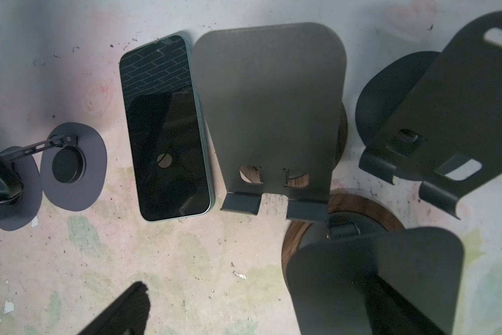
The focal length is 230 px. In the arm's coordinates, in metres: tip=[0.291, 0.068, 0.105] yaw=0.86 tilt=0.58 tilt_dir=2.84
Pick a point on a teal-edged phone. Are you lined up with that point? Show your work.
Teal-edged phone: at (165, 128)
Where the gripper would land: (280, 234)
Gap right in the picture ≈ -0.099 m
Gap up in the picture ≈ 0.084 m
Picture right, in the arm's axes = (cos(yaw), sin(yaw)) = (cos(0.86), sin(0.86)) = (0.652, 0.758)
Picture up, in the arm's axes = (-sin(yaw), cos(yaw)) = (-0.758, 0.652)
Move = gap right × picture right + gap up × picture up = -0.099 × (0.652, 0.758) + 0.084 × (-0.758, 0.652) = (-0.128, -0.020) m
Goal = tip + move = (0.291, 0.068) + (-0.128, -0.020) = (0.163, 0.048) m
Length of the move = √((-0.128)² + (-0.020)²) = 0.130 m
Lined up (within 0.02 m)? 0.130 ≥ 0.02, so no
